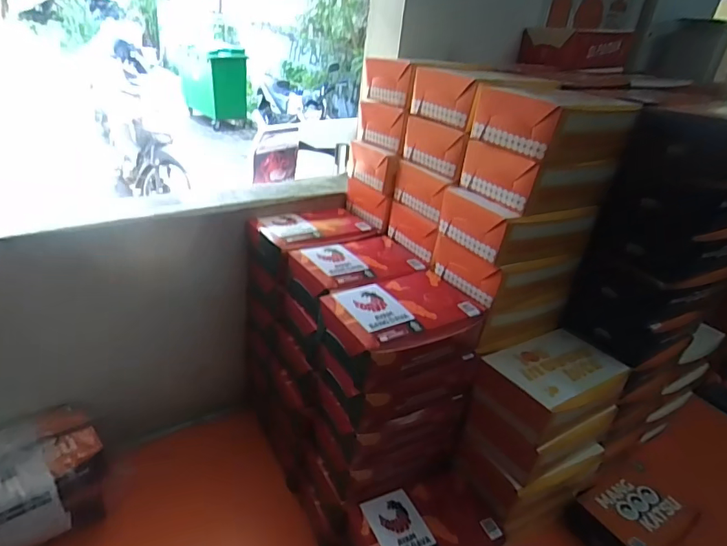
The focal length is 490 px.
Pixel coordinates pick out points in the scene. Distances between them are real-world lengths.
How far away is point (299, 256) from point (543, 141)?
0.34 meters

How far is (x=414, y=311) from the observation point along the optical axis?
1.898ft

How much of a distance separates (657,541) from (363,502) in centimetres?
45.3

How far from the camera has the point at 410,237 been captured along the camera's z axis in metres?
0.73

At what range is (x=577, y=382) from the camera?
59.6 cm

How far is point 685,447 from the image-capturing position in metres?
1.17

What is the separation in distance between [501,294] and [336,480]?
329 mm

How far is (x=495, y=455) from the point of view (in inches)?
24.55

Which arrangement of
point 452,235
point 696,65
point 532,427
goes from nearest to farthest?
point 532,427 < point 452,235 < point 696,65

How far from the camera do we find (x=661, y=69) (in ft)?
3.99

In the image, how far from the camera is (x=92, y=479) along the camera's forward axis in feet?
2.21

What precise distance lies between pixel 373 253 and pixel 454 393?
0.750 ft

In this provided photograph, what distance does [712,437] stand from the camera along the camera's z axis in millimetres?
1088

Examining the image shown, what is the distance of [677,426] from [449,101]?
101.9cm

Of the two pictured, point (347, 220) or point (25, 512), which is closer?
point (25, 512)

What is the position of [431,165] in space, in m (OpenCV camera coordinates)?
(0.094, -0.150, 0.676)

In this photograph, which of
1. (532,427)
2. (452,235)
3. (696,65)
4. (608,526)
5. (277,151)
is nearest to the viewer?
(532,427)

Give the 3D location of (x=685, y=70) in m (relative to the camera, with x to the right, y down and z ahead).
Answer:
(0.780, -0.491, 1.176)

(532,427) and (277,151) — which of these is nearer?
(532,427)

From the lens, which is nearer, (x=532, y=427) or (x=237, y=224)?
(x=532, y=427)

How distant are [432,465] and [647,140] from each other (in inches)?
19.84

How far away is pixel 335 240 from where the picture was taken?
723mm

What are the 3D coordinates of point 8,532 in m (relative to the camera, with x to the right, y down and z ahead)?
(-0.433, 0.316, 0.591)
